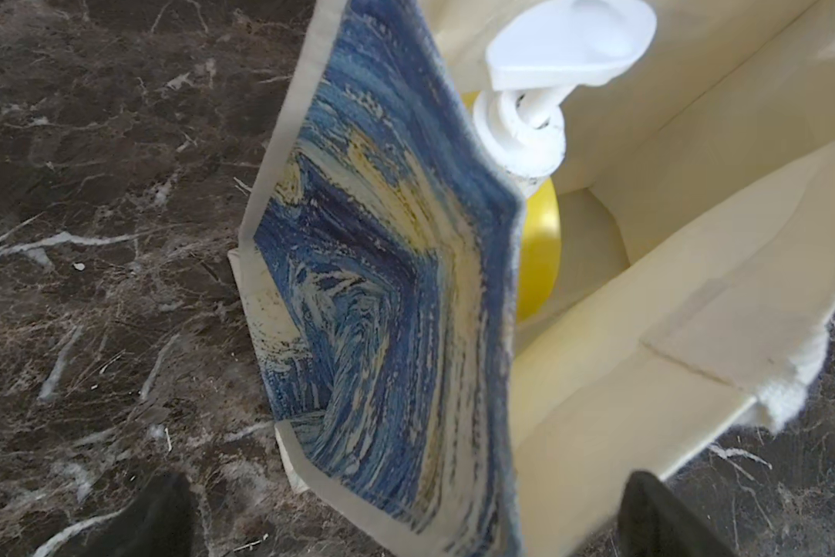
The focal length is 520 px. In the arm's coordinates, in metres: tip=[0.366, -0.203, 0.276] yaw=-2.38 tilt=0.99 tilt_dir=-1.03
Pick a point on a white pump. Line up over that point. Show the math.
White pump: at (577, 38)
Spot straight below the gripper: (269, 498)
Error right in the picture ≈ 0.038 m
Error up in the picture ≈ 0.095 m
Picture right, in the arm's axes = (cos(yaw), sin(yaw)) = (cos(-2.38), sin(-2.38)) = (-0.724, -0.690)
Picture up, in the arm's axes = (-sin(yaw), cos(yaw)) = (0.690, -0.724)
Move = error right × picture right + error up × picture up = 0.038 × (-0.724, -0.690) + 0.095 × (0.690, -0.724) = (0.038, -0.095) m
Target = tip + move = (0.366, -0.203) + (0.038, -0.095) = (0.404, -0.298) m
Distance to move = √(0.038² + (-0.095)²) = 0.102 m
Lined up to begin with (within 0.02 m)? 0.102 ≥ 0.02, so no
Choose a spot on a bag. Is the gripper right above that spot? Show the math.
Bag: at (783, 58)
Spot straight below the gripper: (269, 498)
Error right in the picture ≈ 0.242 m
Error up in the picture ≈ 0.206 m
Picture right, in the arm's axes = (cos(yaw), sin(yaw)) = (cos(-2.38), sin(-2.38)) = (-0.724, -0.690)
Picture up, in the arm's axes = (-sin(yaw), cos(yaw)) = (0.690, -0.724)
Move = error right × picture right + error up × picture up = 0.242 × (-0.724, -0.690) + 0.206 × (0.690, -0.724) = (-0.033, -0.316) m
Target = tip + move = (0.366, -0.203) + (-0.033, -0.316) = (0.333, -0.519) m
Distance to move = √((-0.033)² + (-0.316)²) = 0.318 m
Lined up (within 0.02 m)? 0.318 ≥ 0.02, so no
